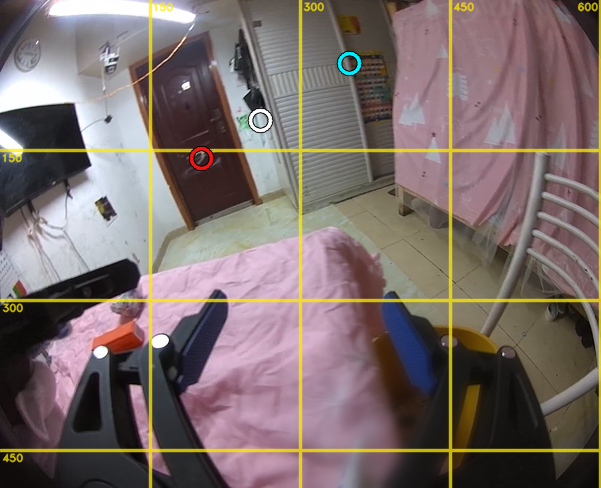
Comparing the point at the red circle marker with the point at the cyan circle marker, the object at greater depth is the point at the red circle marker.
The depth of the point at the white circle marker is one hundred ninety-two centimetres.
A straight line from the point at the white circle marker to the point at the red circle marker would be seventy-five centimetres long.
